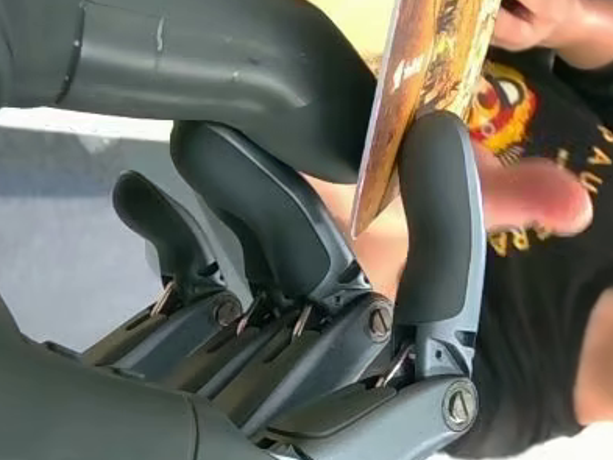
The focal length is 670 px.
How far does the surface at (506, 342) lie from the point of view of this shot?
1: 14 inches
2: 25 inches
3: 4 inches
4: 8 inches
2
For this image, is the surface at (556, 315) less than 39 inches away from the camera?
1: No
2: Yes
2
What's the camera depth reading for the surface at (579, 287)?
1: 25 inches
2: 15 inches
1
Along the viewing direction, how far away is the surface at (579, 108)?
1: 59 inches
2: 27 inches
2
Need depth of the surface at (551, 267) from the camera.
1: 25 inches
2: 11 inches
1
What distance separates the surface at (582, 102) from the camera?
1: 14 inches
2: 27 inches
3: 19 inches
2
